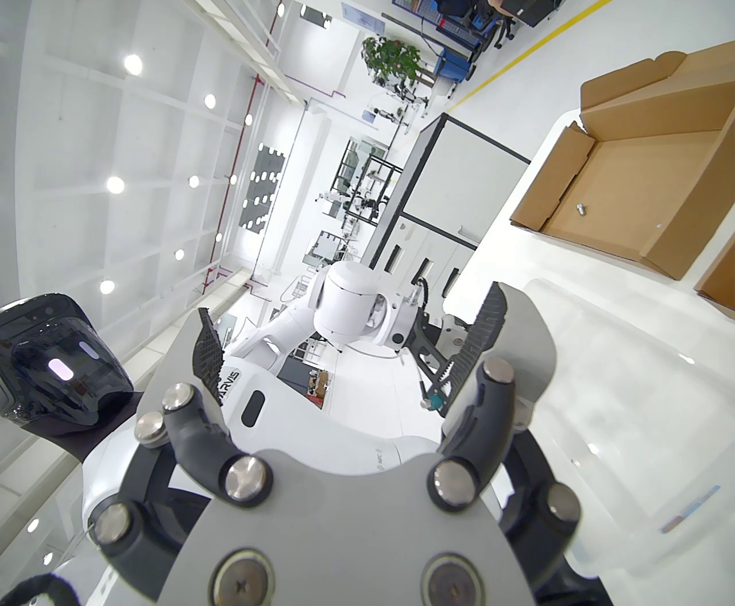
<question>Is the point at (630, 280) less than 0.2 metres out from the lens? Write 1 for yes and 0 for no.</question>
<answer>0</answer>
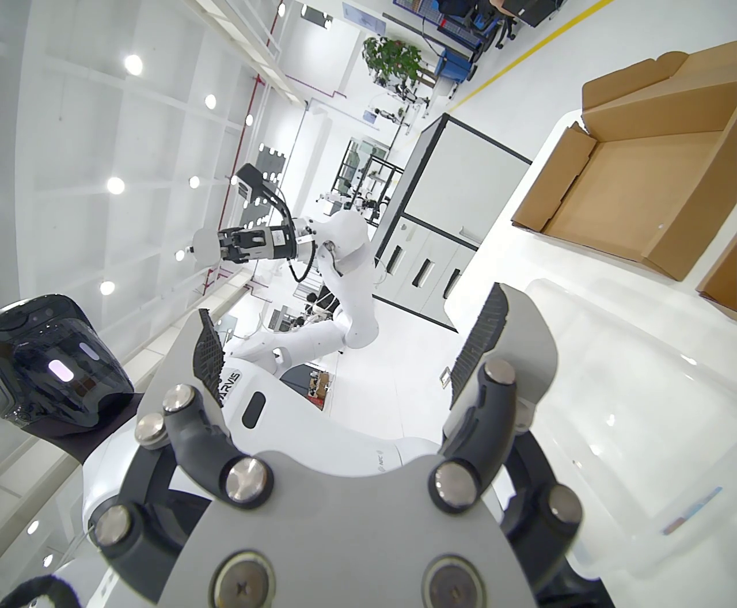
<question>Is the box @ (628, 189) less than 1 metre out from the lens? Write 1 for yes and 0 for no.</question>
<answer>1</answer>
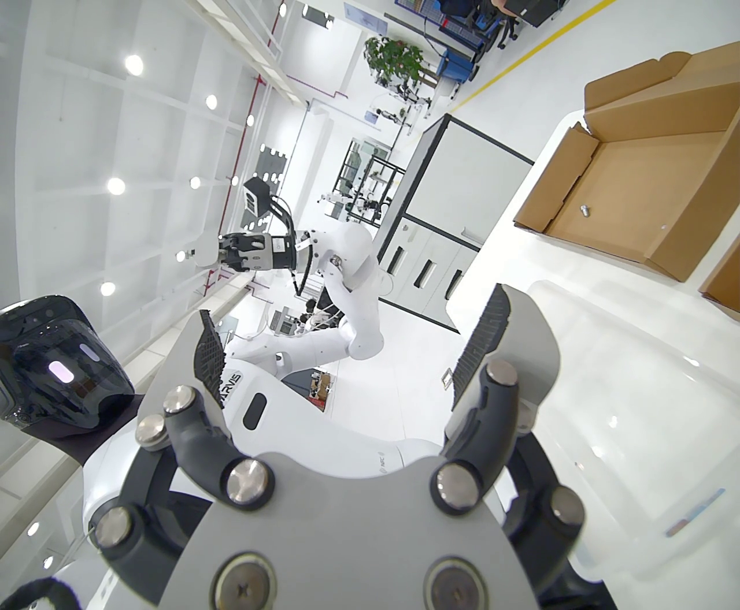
<question>Is the point at (218, 143) less than 8 metres out from the lens? Write 1 for yes and 0 for no.</question>
<answer>1</answer>
